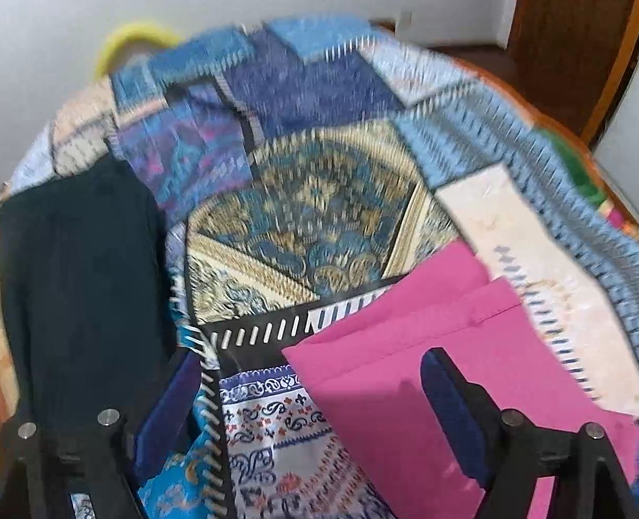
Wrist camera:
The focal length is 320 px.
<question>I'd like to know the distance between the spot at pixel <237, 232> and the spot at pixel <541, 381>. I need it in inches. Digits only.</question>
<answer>9.9</answer>
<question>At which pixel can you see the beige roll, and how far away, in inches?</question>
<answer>No beige roll visible</answer>
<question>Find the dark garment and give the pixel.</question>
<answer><81, 265></answer>
